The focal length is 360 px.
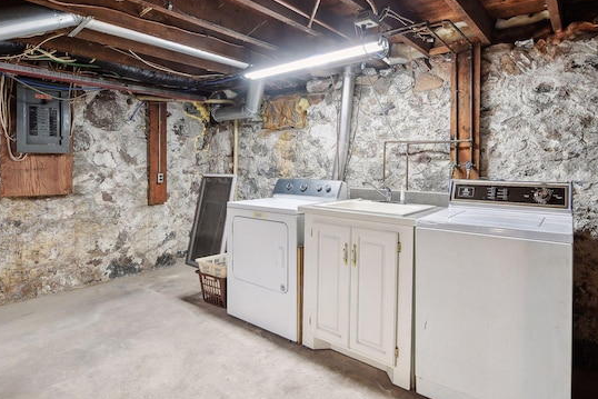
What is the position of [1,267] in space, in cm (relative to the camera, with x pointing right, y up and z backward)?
(-257, -58, -317)

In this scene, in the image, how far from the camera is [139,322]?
2812 mm

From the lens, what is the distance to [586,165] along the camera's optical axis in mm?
2174

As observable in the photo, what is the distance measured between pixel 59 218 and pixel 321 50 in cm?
292

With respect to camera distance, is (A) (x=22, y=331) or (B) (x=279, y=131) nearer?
(A) (x=22, y=331)

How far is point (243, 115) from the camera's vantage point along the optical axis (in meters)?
3.93

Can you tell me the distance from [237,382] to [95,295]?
81.0 inches

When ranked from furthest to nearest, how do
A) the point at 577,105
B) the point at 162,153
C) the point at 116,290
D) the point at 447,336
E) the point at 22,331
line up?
the point at 162,153 → the point at 116,290 → the point at 22,331 → the point at 577,105 → the point at 447,336

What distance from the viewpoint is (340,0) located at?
202cm

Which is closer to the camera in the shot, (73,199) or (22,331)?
(22,331)

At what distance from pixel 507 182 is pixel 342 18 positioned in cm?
152

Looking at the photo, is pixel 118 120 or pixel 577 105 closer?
pixel 577 105

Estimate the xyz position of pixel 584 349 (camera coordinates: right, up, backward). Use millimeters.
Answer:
(1782, -935, -2235)

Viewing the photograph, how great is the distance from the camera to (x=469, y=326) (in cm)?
175

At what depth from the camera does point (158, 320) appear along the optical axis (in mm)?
2852

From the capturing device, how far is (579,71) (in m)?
2.16

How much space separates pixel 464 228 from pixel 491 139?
1.12 m

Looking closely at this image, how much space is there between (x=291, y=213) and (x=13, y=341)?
2094 mm

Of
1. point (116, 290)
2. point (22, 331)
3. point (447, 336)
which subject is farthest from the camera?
point (116, 290)

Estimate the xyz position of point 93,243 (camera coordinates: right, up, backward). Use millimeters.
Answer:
(-2096, -450, -3713)

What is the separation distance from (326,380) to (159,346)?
116 cm

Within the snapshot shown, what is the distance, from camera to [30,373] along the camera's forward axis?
84.4 inches

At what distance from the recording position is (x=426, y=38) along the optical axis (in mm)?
2568
